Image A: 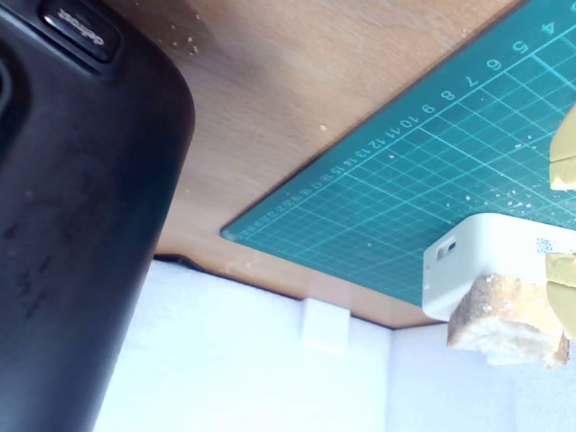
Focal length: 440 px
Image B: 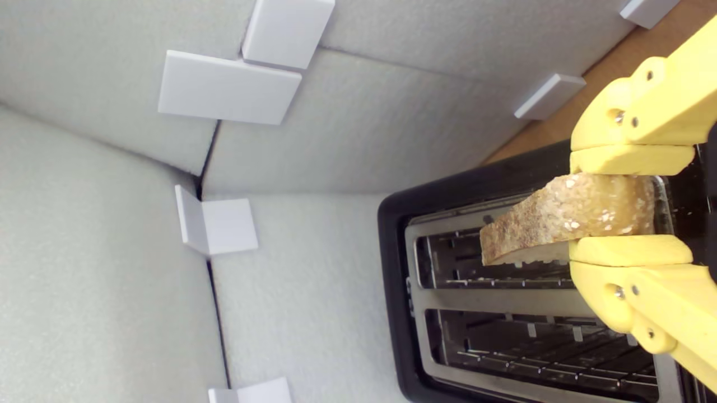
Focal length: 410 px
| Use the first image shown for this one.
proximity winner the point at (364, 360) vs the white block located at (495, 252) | the white block located at (495, 252) |
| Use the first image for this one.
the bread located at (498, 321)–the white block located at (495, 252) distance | 5 cm |
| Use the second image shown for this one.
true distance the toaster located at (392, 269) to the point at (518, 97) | 30 cm |
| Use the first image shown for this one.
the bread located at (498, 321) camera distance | 32 cm |
